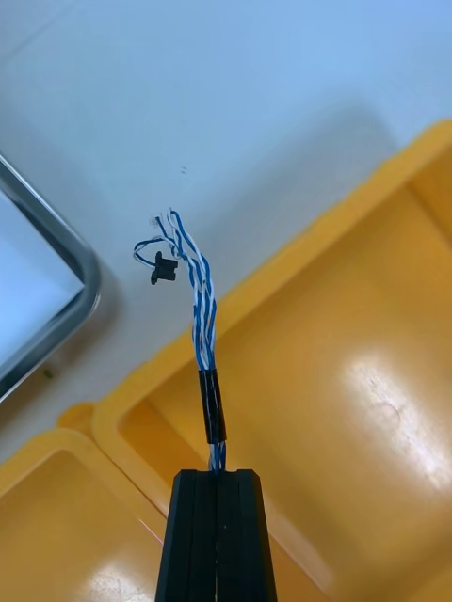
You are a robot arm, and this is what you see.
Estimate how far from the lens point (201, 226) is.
28.8cm.
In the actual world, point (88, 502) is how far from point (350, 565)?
23.4cm.
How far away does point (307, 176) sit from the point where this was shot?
28.6cm.
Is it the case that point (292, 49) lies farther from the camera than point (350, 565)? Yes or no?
No.
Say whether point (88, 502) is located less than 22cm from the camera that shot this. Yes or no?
No.
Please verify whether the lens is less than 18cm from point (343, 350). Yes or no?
No.
